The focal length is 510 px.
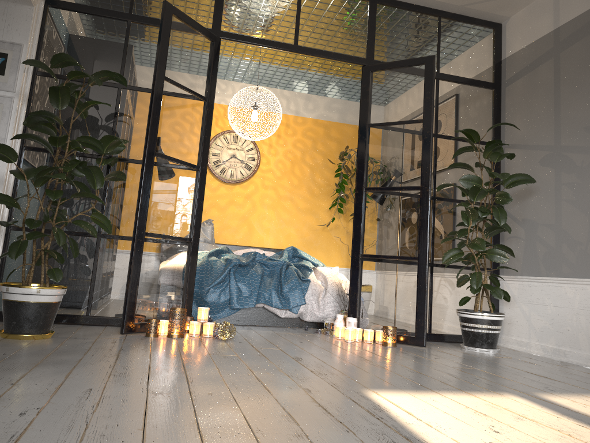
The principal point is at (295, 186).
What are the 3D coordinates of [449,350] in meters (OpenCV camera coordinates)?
(1.14, 1.21, 3.76)

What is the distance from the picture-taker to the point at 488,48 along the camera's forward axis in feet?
15.9

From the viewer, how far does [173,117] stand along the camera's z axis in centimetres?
368

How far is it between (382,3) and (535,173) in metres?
1.99

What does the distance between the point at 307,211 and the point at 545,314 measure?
11.6ft

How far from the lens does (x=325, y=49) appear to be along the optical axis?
4.41 m

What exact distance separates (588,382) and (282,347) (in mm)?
1786

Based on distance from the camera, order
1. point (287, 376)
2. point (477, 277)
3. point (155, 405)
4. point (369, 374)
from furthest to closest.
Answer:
point (477, 277), point (369, 374), point (287, 376), point (155, 405)

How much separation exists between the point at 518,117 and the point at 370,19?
1.58 meters

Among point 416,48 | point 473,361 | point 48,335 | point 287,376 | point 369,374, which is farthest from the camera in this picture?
point 416,48

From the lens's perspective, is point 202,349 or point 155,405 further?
point 202,349

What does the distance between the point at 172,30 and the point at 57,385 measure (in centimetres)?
259

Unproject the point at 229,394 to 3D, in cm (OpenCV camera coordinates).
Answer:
(-25, 80, 197)

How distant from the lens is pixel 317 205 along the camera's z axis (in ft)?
22.9

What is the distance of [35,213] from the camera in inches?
143

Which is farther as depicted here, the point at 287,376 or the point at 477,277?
the point at 477,277

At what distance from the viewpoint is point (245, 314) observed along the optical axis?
441 cm

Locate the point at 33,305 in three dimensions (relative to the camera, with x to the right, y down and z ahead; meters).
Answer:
(-1.46, 0.66, 2.85)

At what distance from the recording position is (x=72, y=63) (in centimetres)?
348

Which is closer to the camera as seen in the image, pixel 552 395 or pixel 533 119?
pixel 552 395

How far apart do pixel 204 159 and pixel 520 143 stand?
107 inches

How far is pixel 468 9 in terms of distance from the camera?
15.5ft

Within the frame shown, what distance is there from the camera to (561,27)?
4145mm
